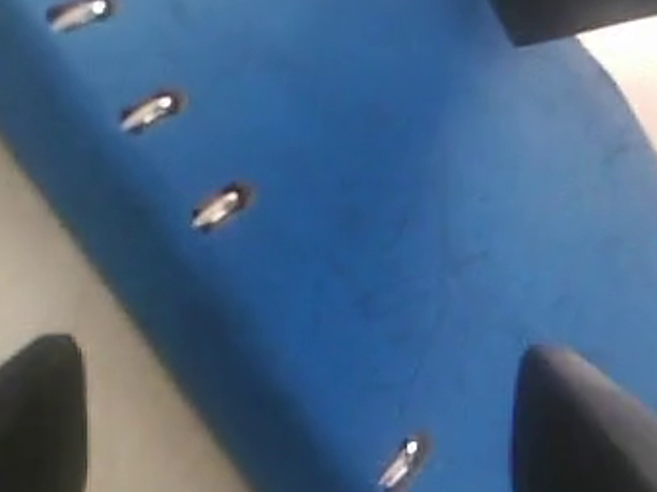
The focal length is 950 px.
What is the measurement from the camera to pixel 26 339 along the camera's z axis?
141mm

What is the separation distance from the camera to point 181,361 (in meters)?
0.15

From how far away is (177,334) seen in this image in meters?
0.14

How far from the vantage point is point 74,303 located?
0.484 ft

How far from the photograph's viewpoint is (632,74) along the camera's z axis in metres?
0.27

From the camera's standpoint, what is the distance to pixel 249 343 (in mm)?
138

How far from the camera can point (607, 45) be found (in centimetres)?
27.1

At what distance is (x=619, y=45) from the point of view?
27.4 cm
